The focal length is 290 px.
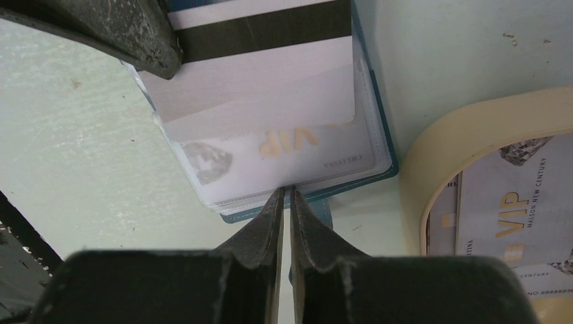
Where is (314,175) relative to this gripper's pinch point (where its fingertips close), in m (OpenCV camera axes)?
(0.014, -0.011, -0.008)

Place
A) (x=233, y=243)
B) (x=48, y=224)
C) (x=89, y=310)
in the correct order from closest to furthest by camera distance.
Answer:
(x=89, y=310)
(x=233, y=243)
(x=48, y=224)

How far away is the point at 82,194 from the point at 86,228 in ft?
0.096

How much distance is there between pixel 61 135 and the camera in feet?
0.510

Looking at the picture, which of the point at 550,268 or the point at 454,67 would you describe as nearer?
the point at 454,67

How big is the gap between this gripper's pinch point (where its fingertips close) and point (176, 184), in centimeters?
6.6

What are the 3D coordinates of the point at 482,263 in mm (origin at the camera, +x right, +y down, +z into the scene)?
(22, 11, 33)

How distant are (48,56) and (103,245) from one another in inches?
4.91

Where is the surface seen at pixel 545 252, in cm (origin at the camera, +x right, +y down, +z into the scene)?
(13.0, 4.6, 14.7)

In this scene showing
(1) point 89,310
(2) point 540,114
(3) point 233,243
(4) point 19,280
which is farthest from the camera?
(4) point 19,280

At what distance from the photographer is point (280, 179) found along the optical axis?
0.144 metres

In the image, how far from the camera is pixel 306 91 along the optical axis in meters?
0.121

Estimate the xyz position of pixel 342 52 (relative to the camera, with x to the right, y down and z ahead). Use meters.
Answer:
(0.021, -0.043, 0.113)

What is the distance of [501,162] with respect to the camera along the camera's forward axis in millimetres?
124

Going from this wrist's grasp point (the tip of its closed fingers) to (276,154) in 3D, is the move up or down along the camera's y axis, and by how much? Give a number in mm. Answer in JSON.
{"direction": "up", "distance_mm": 20}

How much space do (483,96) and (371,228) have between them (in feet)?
0.302

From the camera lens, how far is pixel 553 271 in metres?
0.160

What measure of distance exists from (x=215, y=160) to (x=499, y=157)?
0.125m

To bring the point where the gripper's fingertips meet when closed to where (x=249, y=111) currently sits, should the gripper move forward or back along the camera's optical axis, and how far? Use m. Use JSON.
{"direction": "back", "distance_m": 0.024}

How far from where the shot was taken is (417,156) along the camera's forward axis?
5.13 inches

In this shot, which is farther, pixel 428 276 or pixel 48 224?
pixel 48 224

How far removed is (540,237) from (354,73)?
4.86 inches

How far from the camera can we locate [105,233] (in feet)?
0.628

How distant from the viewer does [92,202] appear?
0.584 ft

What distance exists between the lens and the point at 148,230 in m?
0.188

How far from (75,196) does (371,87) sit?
0.183 metres

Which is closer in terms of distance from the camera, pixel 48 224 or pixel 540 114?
pixel 540 114
